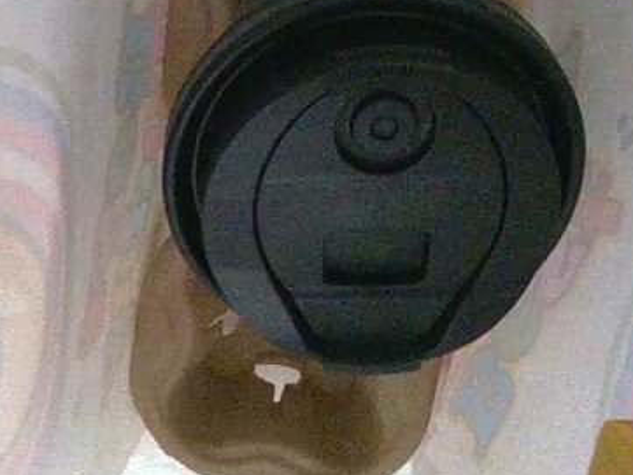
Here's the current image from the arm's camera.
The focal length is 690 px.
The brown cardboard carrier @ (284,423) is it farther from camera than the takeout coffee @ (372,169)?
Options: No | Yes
Yes
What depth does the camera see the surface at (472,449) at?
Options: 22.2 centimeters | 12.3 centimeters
22.2 centimeters
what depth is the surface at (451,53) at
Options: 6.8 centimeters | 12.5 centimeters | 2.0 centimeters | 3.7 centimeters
12.5 centimeters
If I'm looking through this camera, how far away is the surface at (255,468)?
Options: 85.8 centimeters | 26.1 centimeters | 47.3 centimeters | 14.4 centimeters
26.1 centimeters
